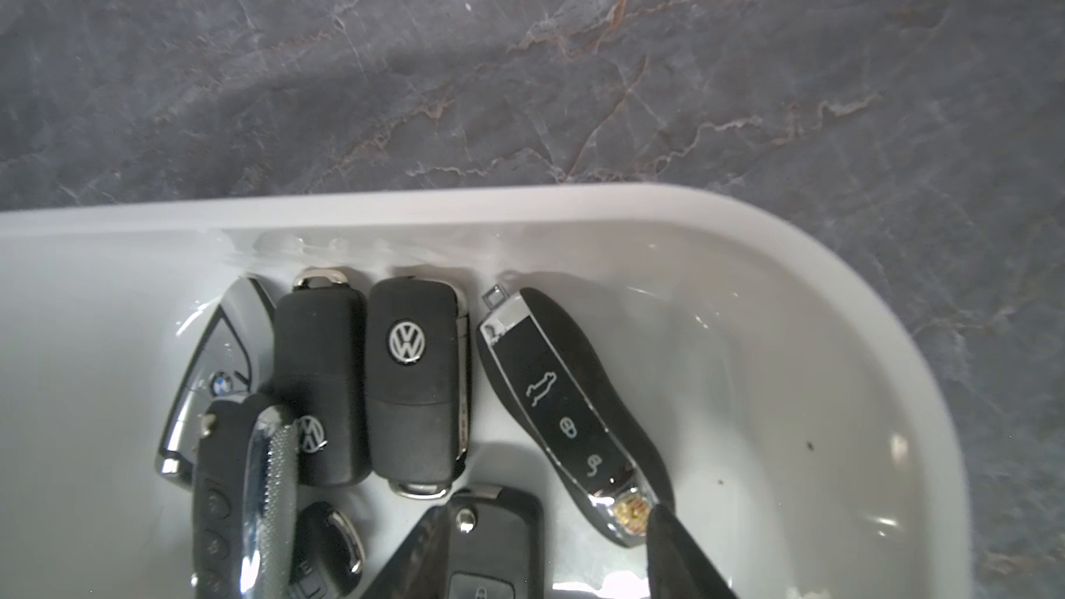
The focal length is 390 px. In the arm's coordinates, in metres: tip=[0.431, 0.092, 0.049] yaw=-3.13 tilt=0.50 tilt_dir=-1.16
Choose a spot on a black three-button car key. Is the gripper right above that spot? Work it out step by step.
Black three-button car key: at (320, 316)
Spot straight below the gripper: (564, 477)
Offset right in the image ≈ -0.083 m
Offset up in the image ≈ 0.042 m
Image right, in the arm's axes = (cos(yaw), sin(yaw)) = (cos(-3.13), sin(-3.13)) = (-1.000, -0.012)
Image up, in the arm's axes = (-sin(yaw), cos(yaw)) = (0.012, -1.000)
Move = offset right × image right + offset up × image up = -0.083 × (-1.000, -0.012) + 0.042 × (0.012, -1.000) = (0.084, -0.041) m
Target = tip + move = (0.431, 0.092) + (0.084, -0.041) = (0.515, 0.051) m
Distance to move = √(0.084² + (-0.041)²) = 0.093 m
Lined up (within 0.02 m)? 0.093 ≥ 0.02, so no
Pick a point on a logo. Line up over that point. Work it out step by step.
Logo: at (406, 335)
Spot straight below the gripper: (564, 477)
Offset right in the image ≈ -0.051 m
Offset up in the image ≈ 0.037 m
Image right, in the arm's axes = (cos(yaw), sin(yaw)) = (cos(-3.13), sin(-3.13)) = (-1.000, -0.012)
Image up, in the arm's axes = (-sin(yaw), cos(yaw)) = (0.012, -1.000)
Move = offset right × image right + offset up × image up = -0.051 × (-1.000, -0.012) + 0.037 × (0.012, -1.000) = (0.051, -0.036) m
Target = tip + move = (0.431, 0.092) + (0.051, -0.036) = (0.482, 0.056) m
Distance to move = √(0.051² + (-0.036)²) = 0.062 m
Lined up to begin with (within 0.02 m)? 0.062 ≥ 0.02, so no
